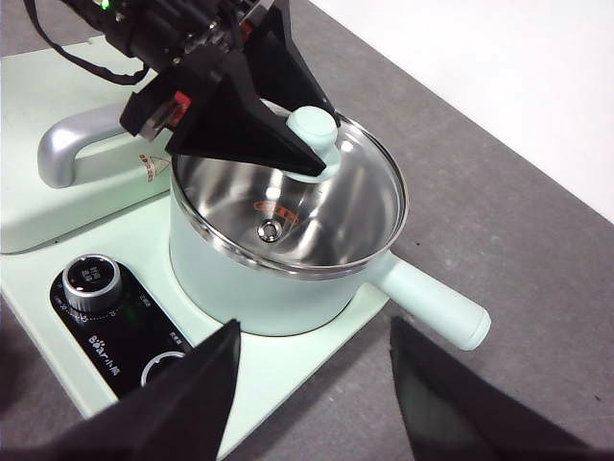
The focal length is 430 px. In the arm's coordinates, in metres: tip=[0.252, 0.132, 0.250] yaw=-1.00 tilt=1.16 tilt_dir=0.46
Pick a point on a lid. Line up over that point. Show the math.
Lid: at (275, 221)
Where the gripper would land: below the image
Error right in the image ≈ 0.002 m
Error up in the image ≈ 0.172 m
Image right, in the arm's axes = (cos(yaw), sin(yaw)) = (cos(-1.00), sin(-1.00)) = (0.540, -0.841)
Image up, in the arm's axes = (-sin(yaw), cos(yaw)) = (0.841, 0.540)
Move = error right · image right + error up · image up = 0.002 · (0.540, -0.841) + 0.172 · (0.841, 0.540) = (0.146, 0.091) m
New position = tip + move = (0.252, 0.132) + (0.146, 0.091) = (0.398, 0.223) m
Distance to move = √(0.146² + 0.091²) = 0.172 m
Lined up before moving (within 0.02 m)? 0.172 ≥ 0.02, so no
